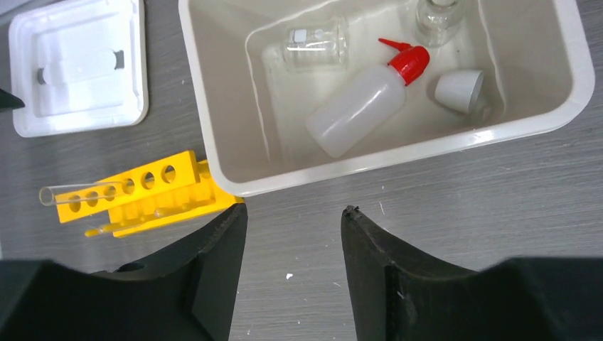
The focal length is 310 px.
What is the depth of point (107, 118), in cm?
49.2
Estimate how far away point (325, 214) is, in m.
0.40
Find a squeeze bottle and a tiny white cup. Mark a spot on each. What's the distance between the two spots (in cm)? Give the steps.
Squeeze bottle: at (363, 106), depth ≈ 32.4 cm
Tiny white cup: at (459, 83), depth ≈ 31.3 cm
Gap in the image plane ≈ 9.9 cm
Depth gap = 32.4 - 31.3 = 1.1 cm
Straight-line distance = sqrt(gap in the image plane^2 + depth gap^2) = sqrt(9.9^2 + 1.1^2) = 10.0 cm
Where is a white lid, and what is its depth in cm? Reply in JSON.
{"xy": [76, 39], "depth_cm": 51.7}
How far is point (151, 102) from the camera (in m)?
0.48
